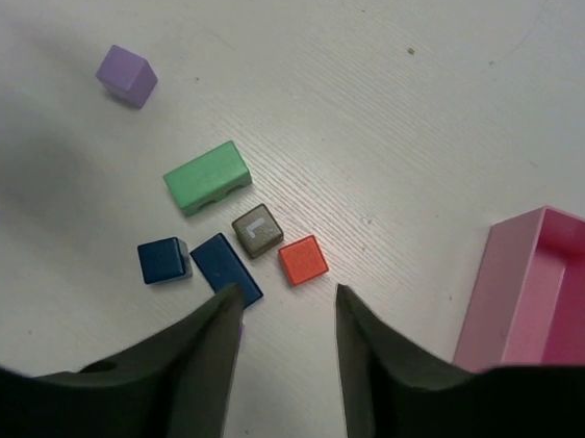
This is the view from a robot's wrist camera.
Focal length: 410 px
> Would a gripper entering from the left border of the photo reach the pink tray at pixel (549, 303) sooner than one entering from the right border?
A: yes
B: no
B
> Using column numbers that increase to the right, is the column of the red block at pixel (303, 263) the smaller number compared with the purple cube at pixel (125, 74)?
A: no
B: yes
A
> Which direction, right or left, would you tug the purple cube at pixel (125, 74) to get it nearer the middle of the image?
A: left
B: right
B
